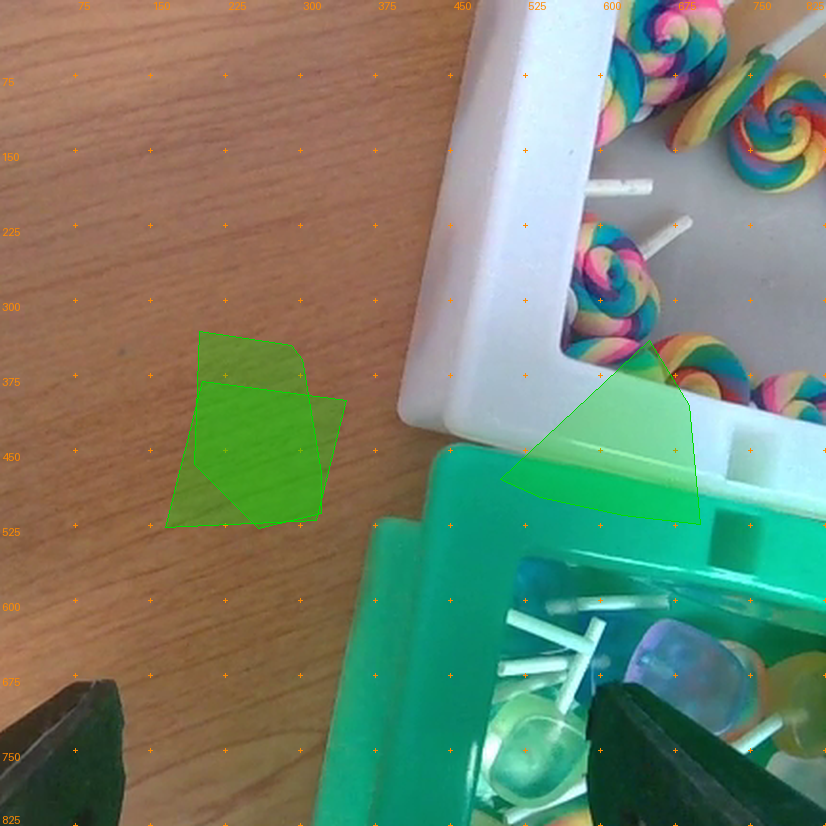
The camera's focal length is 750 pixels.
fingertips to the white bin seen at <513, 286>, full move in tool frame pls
1.6 centimetres right, 5.5 centimetres up and 0.7 centimetres forward
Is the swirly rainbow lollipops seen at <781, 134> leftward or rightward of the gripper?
Right
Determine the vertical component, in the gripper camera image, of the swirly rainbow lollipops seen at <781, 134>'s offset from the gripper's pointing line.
6.8 centimetres up
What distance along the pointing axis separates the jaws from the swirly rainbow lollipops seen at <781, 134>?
10.9 centimetres
